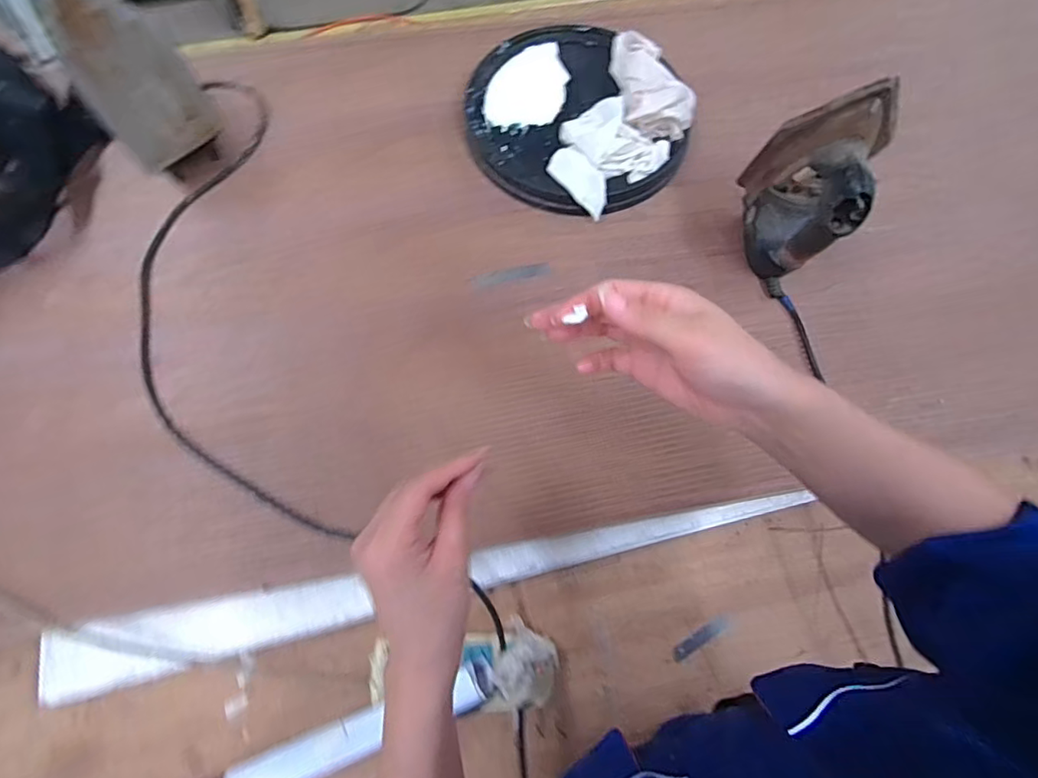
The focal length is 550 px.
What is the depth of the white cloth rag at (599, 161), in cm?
74.8
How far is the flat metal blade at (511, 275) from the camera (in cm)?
75.4
